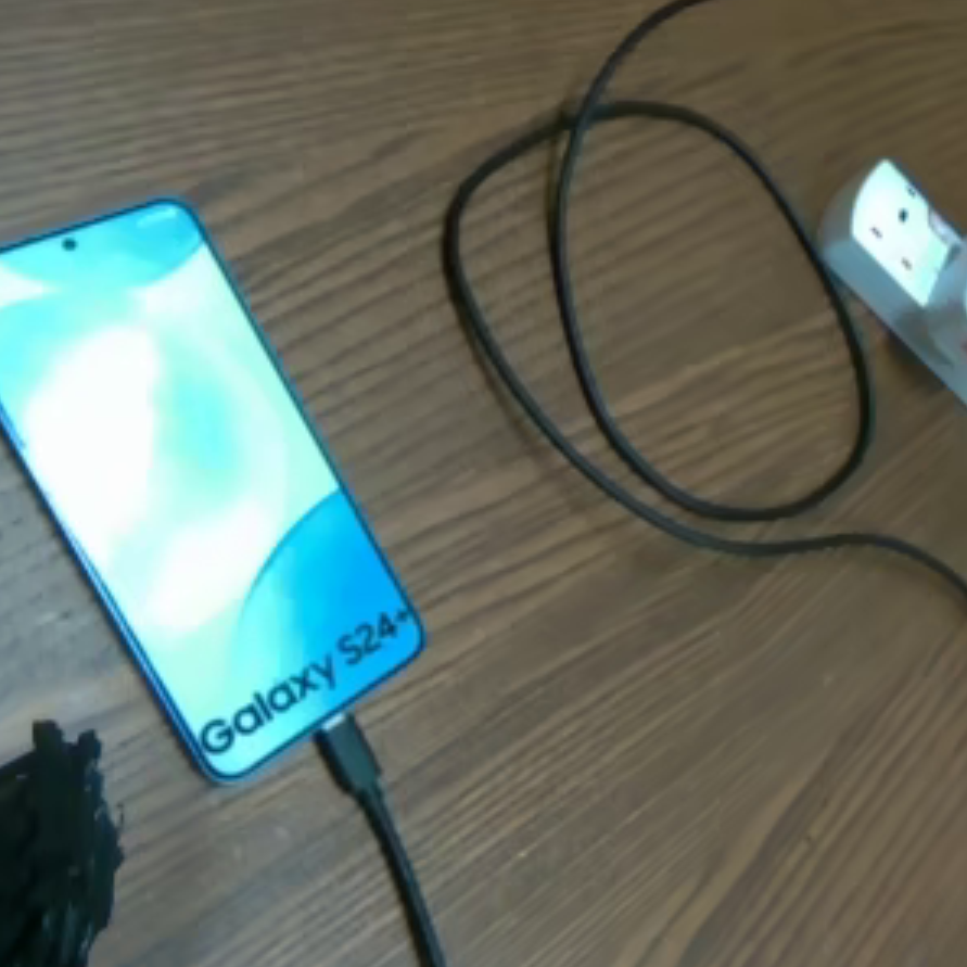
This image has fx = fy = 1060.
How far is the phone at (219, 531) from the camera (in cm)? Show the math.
Physical span ≈ 15.6 cm
Edge pixels: (50, 236), (327, 719)
Apparent span = sqrt((327 - 50)^2 + (719 - 236)^2) = 557 px
Depth = focal length * physical span / apparent span = 1060 * 15.6 / 557 = 29.7 cm
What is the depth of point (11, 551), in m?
0.28
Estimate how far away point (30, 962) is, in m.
0.09
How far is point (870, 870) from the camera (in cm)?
42.8
